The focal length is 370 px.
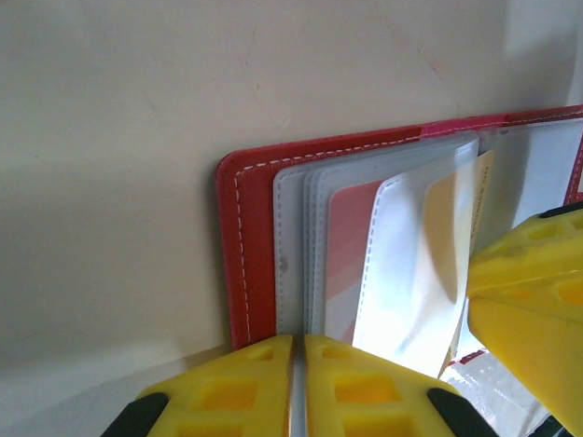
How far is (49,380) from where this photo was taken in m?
0.07

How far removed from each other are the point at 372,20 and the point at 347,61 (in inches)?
0.44

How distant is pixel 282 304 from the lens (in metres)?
0.09

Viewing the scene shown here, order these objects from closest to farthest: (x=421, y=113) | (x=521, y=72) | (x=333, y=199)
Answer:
1. (x=333, y=199)
2. (x=421, y=113)
3. (x=521, y=72)

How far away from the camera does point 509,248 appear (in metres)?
0.12

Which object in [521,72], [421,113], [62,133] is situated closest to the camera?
[62,133]

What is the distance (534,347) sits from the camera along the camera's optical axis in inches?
3.75

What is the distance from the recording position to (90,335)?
7.1 cm

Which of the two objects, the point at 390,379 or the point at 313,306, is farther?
the point at 313,306

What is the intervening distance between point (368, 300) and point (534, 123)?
0.10 m

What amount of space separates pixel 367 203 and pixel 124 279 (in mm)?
55

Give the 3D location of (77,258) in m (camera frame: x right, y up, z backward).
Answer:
(-0.038, -0.007, -0.065)

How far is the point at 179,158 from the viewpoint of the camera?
69mm

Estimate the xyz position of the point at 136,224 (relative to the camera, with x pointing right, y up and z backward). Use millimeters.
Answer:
(-29, -1, -68)

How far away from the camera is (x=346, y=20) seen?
3.12 inches

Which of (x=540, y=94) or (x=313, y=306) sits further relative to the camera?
(x=540, y=94)

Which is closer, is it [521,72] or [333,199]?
[333,199]

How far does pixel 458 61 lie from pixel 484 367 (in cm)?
15.7

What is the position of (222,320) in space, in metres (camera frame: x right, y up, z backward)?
(-0.016, -0.024, -0.087)

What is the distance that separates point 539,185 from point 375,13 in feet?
0.37

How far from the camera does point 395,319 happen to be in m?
0.11

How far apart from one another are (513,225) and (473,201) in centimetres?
4.6

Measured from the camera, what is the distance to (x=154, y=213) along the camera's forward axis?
0.07 metres
